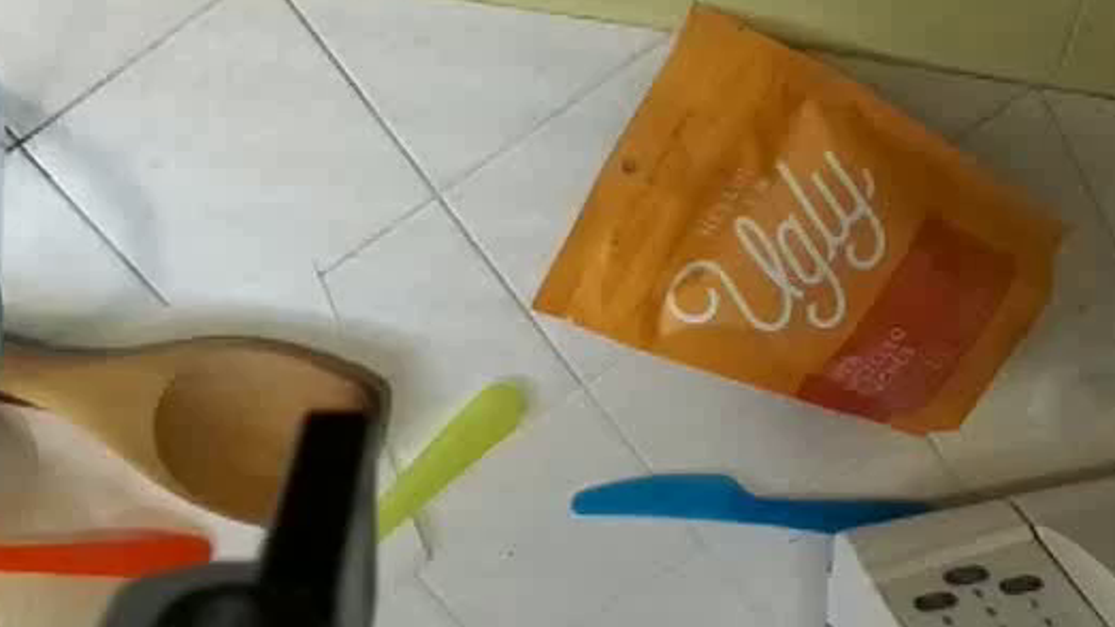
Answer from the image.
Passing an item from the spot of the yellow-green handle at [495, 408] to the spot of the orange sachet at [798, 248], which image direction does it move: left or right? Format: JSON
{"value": "right"}

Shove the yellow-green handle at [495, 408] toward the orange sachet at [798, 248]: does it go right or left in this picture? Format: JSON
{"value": "right"}

